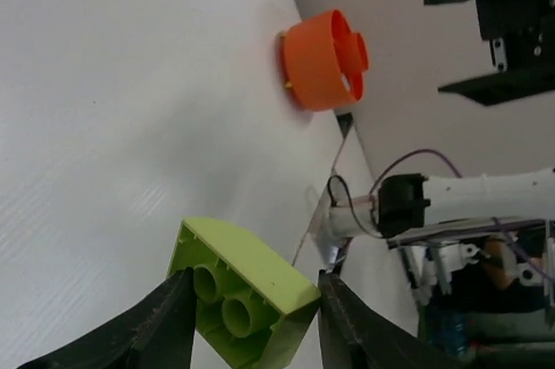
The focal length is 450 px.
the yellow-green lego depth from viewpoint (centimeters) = 13.3
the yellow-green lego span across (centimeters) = 3.5
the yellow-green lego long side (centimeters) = 5.3
